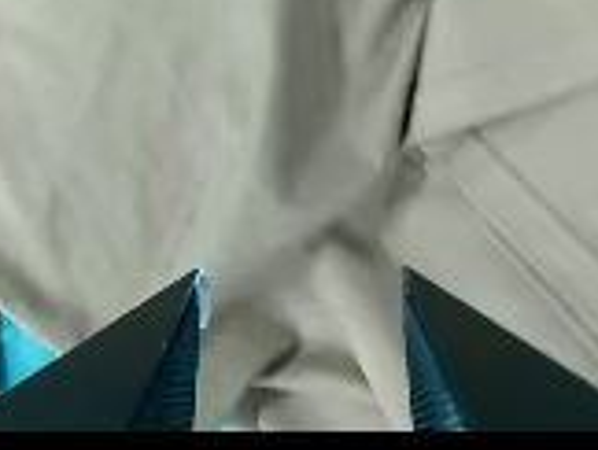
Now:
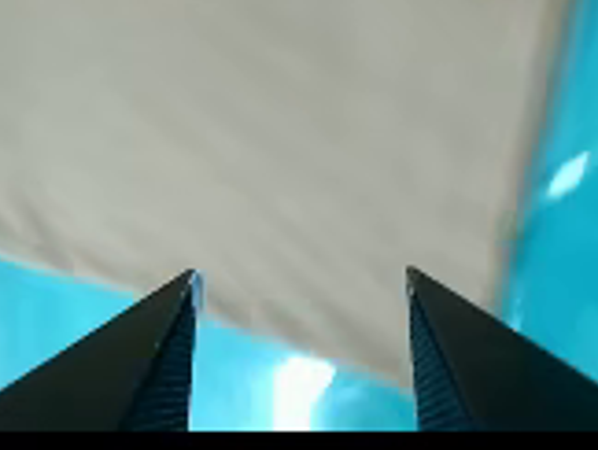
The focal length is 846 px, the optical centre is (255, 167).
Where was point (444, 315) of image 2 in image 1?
on the gripper
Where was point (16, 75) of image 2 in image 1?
hidden
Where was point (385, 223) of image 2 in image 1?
out of view
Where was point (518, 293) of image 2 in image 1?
out of view
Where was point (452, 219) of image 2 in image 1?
out of view
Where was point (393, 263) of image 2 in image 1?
out of view
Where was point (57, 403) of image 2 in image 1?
on the gripper
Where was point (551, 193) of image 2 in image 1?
out of view
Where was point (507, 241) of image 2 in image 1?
out of view
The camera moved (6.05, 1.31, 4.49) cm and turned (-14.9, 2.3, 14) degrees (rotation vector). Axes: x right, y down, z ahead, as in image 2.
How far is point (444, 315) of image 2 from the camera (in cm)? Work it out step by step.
In image 1: it moves with the camera, so can't triangulate
Depth by eye ≈ 14.8 cm
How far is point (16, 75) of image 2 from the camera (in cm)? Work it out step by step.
In image 1: hidden, so can't triangulate
Depth by eye ≈ 36.7 cm
